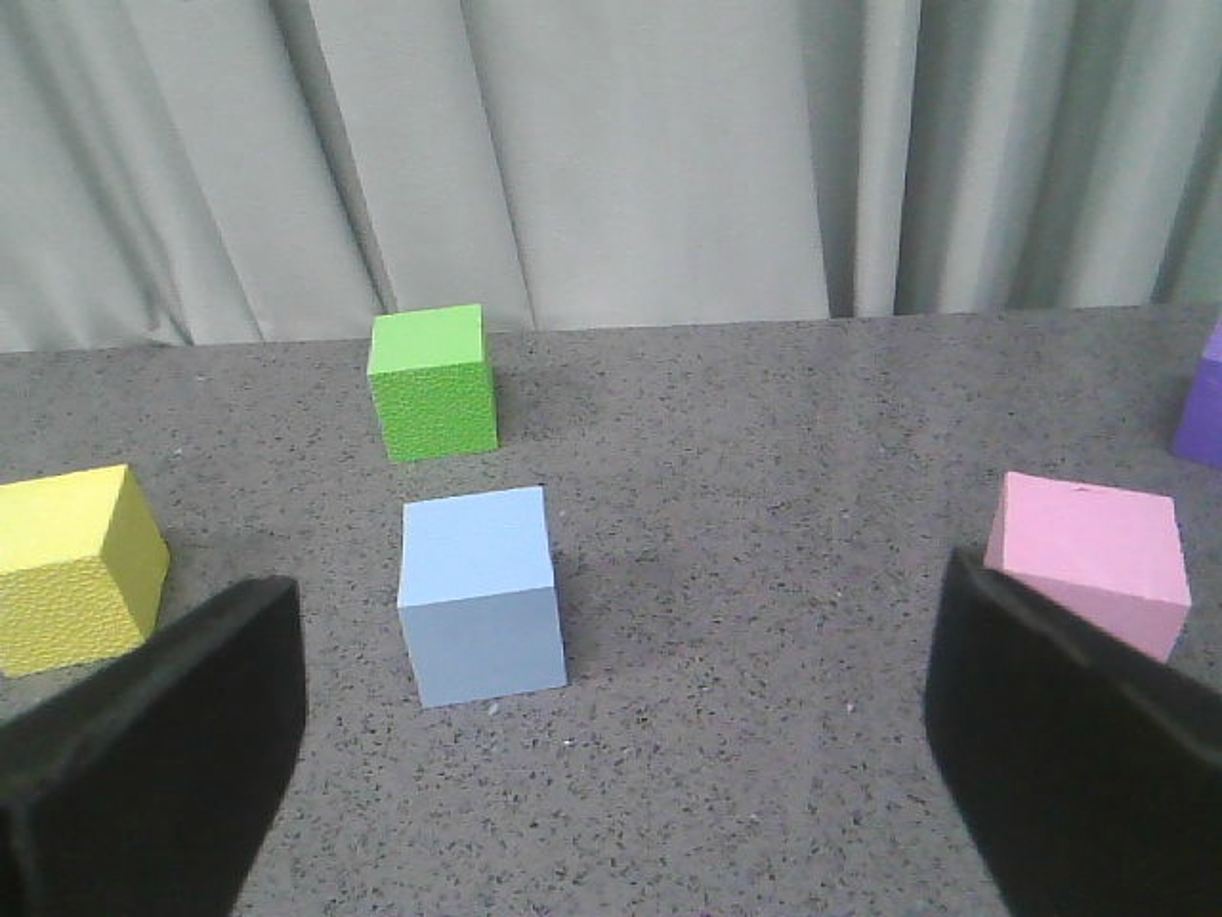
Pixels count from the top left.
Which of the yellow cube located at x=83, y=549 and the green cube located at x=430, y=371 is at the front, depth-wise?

The nearer one is the yellow cube.

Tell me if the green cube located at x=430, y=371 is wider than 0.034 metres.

Yes

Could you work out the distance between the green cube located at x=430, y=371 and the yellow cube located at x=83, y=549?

Roughly 17.6 centimetres in a straight line.

